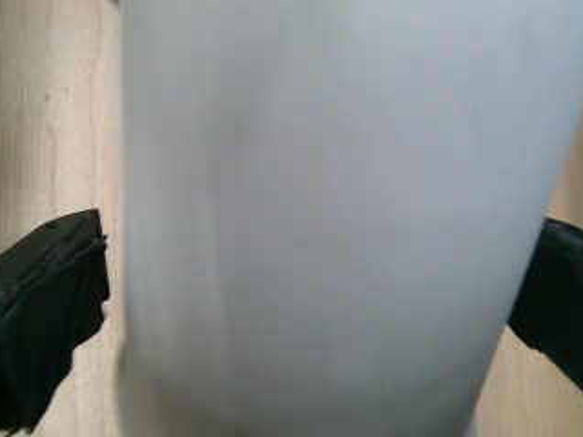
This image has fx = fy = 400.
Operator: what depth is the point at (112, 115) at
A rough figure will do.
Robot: Approx. 15 centimetres.
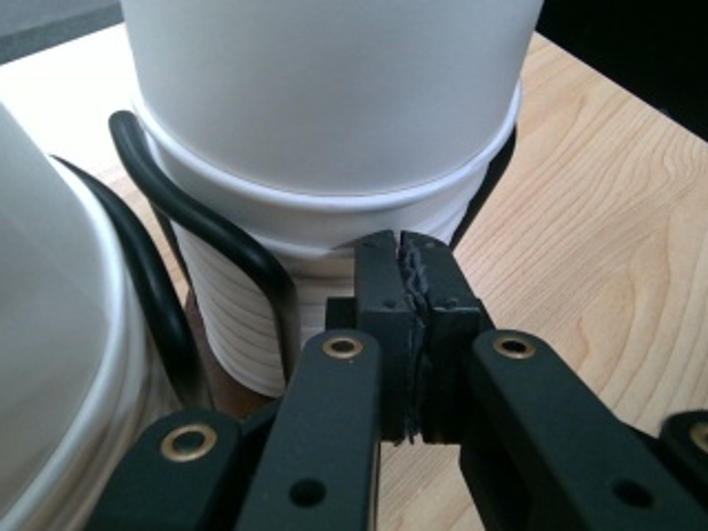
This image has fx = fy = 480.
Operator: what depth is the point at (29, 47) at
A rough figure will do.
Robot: Approx. 119 centimetres.
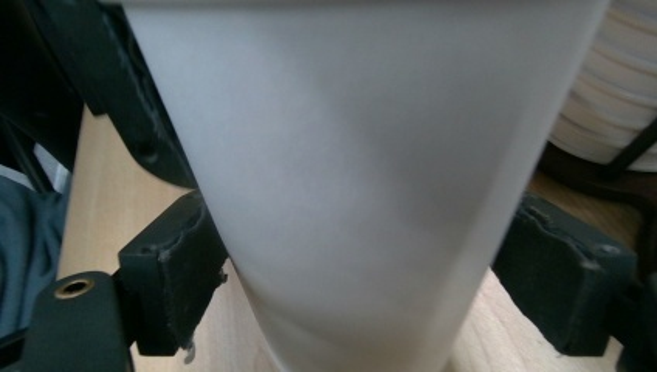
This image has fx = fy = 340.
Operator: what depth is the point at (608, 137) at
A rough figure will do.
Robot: Approx. 15 centimetres.
